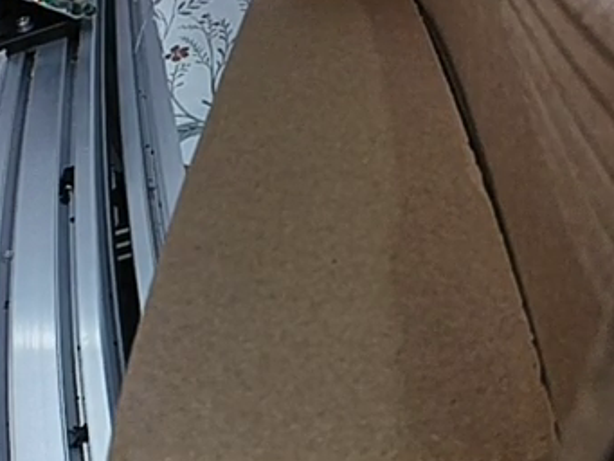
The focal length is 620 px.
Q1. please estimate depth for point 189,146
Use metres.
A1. 0.277 m

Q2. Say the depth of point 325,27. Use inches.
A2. 5.9 in

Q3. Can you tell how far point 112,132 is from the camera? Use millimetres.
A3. 297 mm

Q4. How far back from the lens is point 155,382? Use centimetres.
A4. 6.8 cm

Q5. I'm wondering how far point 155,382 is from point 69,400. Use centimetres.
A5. 15.7 cm

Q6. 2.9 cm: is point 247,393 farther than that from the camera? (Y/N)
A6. Y

